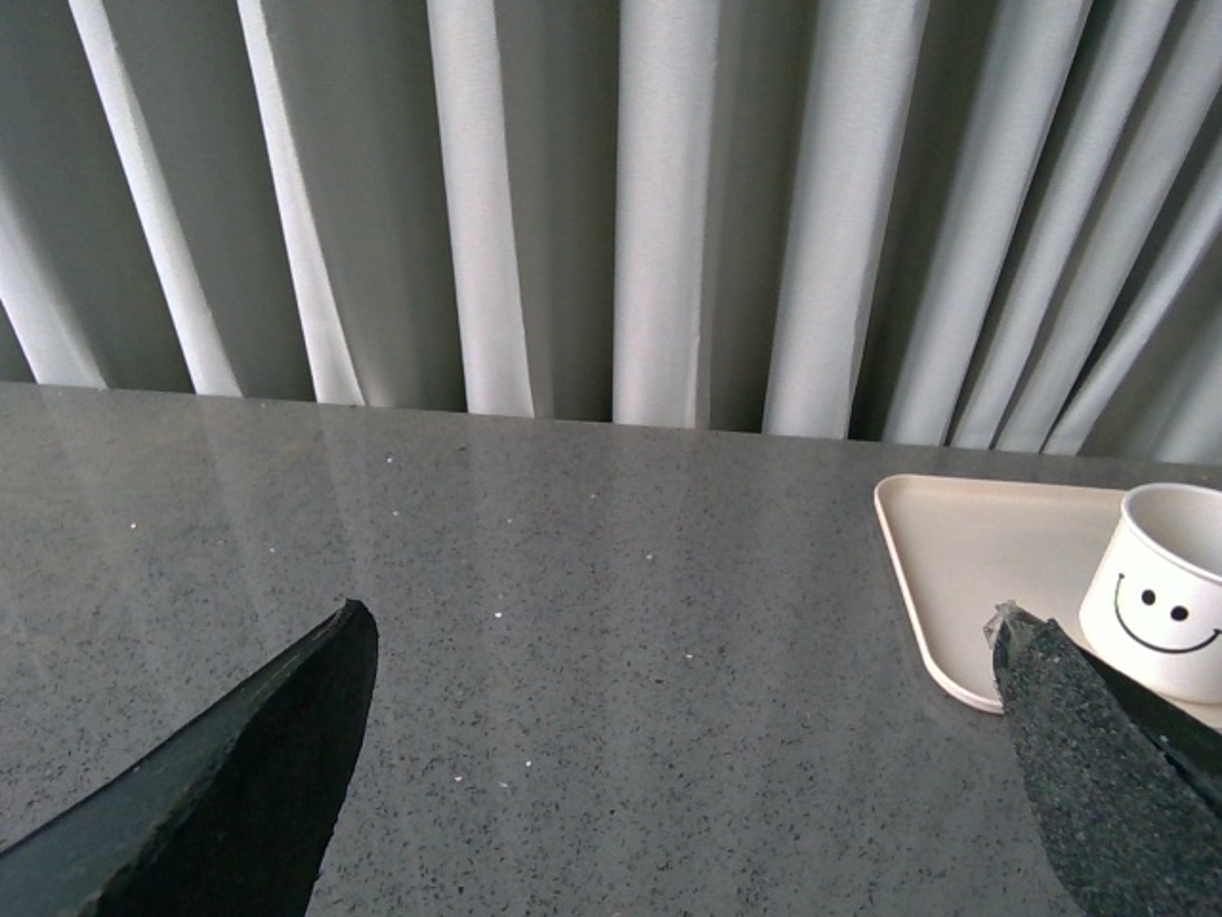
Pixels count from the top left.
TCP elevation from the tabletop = 25 cm
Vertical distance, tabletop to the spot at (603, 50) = 29 cm
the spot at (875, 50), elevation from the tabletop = 30 cm
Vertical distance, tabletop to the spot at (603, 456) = 0 cm
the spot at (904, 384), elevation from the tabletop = 5 cm
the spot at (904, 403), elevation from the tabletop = 3 cm
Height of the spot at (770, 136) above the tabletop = 24 cm
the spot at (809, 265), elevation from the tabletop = 15 cm
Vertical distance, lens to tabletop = 32 cm
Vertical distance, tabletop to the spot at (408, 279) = 11 cm
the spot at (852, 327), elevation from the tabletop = 10 cm
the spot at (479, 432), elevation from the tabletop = 0 cm
